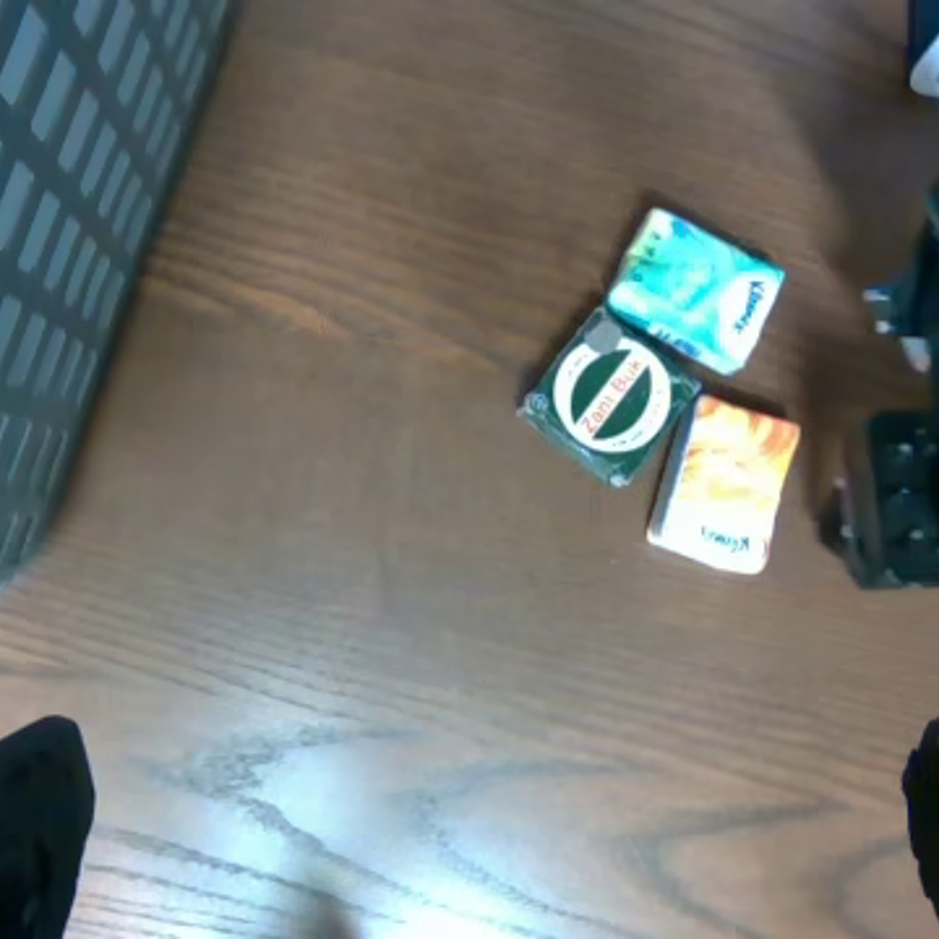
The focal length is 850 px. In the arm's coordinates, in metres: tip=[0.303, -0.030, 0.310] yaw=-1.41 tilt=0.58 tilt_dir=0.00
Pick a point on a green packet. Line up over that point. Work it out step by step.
Green packet: at (609, 400)
Where the gripper would land: (420, 612)
Gap right in the picture ≈ 0.085 m
Gap up in the picture ≈ 0.101 m
Picture right, in the arm's axes = (cos(yaw), sin(yaw)) = (cos(-1.41), sin(-1.41)) = (0.160, -0.987)
Picture up, in the arm's axes = (-sin(yaw), cos(yaw)) = (0.987, 0.160)
Move = gap right * picture right + gap up * picture up = 0.085 * (0.160, -0.987) + 0.101 * (0.987, 0.160) = (0.113, -0.068) m
Goal = tip + move = (0.303, -0.030) + (0.113, -0.068) = (0.416, -0.098) m
Length of the move = sqrt(0.113^2 + (-0.068)^2) = 0.132 m
Lined up to begin with (within 0.02 m)? 0.132 >= 0.02, so no
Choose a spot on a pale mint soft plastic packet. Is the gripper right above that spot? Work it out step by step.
Pale mint soft plastic packet: at (697, 290)
Where the gripper would land: (420, 612)
Gap right in the picture ≈ 0.126 m
Gap up in the picture ≈ 0.153 m
Picture right, in the arm's axes = (cos(yaw), sin(yaw)) = (cos(-1.41), sin(-1.41)) = (0.160, -0.987)
Picture up, in the arm's axes = (-sin(yaw), cos(yaw)) = (0.987, 0.160)
Move = gap right * picture right + gap up * picture up = 0.126 * (0.160, -0.987) + 0.153 * (0.987, 0.160) = (0.171, -0.100) m
Goal = tip + move = (0.303, -0.030) + (0.171, -0.100) = (0.474, -0.130) m
Length of the move = sqrt(0.171^2 + (-0.100)^2) = 0.198 m
Lined up (within 0.02 m)? 0.198 >= 0.02, so no
